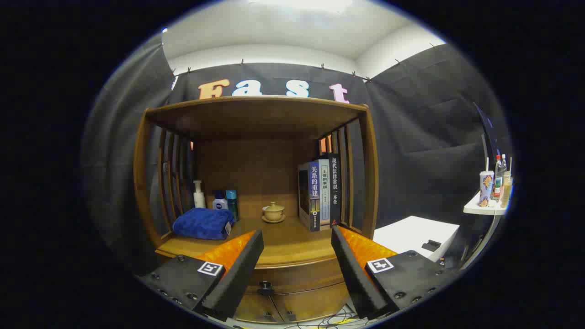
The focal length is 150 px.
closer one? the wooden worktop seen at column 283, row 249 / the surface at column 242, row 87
the wooden worktop seen at column 283, row 249
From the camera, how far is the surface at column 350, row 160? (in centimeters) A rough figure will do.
About 42 cm from the camera.
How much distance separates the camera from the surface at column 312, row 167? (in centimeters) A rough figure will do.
Its depth is about 45 cm.
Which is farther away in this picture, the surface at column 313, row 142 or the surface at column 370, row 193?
the surface at column 313, row 142
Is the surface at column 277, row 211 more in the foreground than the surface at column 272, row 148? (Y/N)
Y.
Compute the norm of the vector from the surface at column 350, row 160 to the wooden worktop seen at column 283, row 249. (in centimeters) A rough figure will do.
Just about 34 cm.
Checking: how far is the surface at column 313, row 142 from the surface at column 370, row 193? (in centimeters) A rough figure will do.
I get 44 cm.
